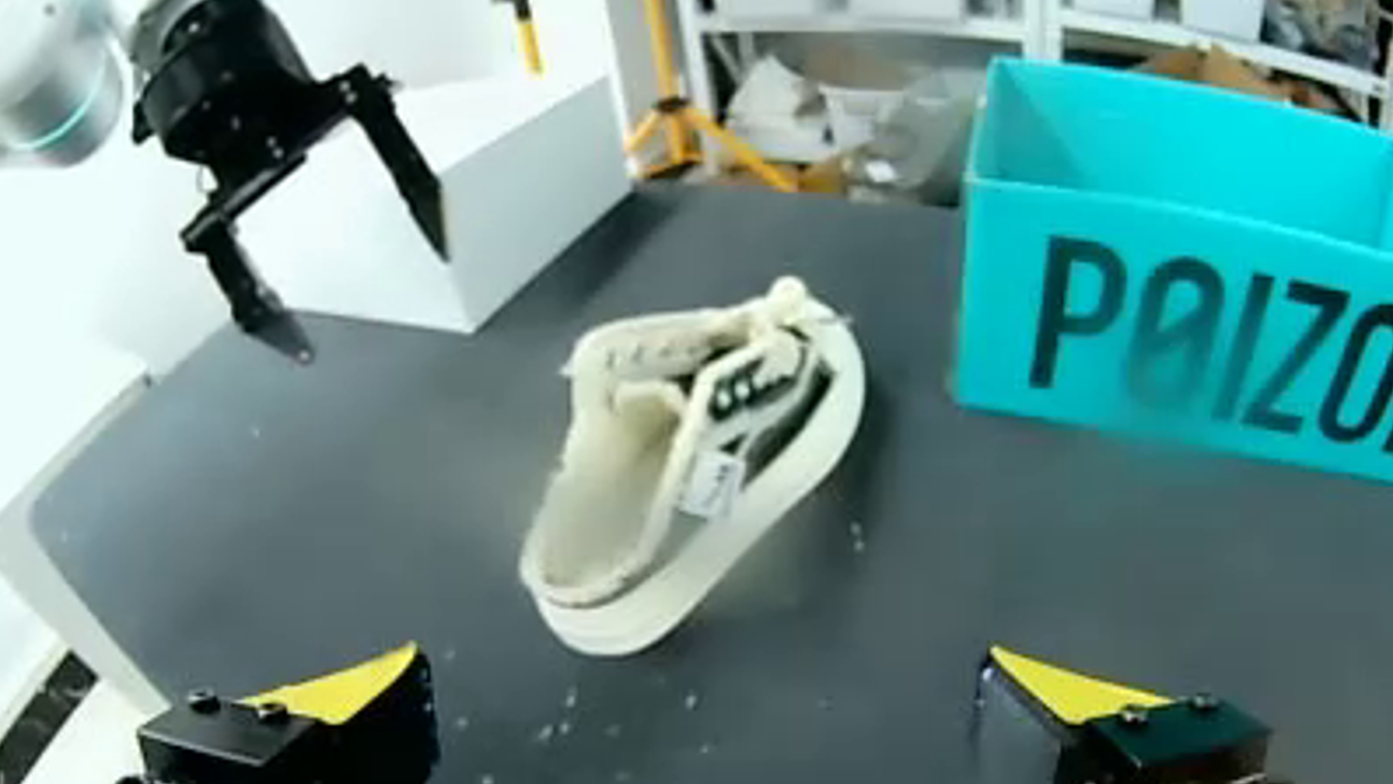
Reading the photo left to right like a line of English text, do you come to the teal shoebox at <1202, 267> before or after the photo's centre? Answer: After.
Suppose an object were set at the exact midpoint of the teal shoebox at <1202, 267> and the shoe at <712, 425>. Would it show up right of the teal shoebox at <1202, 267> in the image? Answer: No.
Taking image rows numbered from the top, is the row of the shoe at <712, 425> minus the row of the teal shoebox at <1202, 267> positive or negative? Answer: Positive.
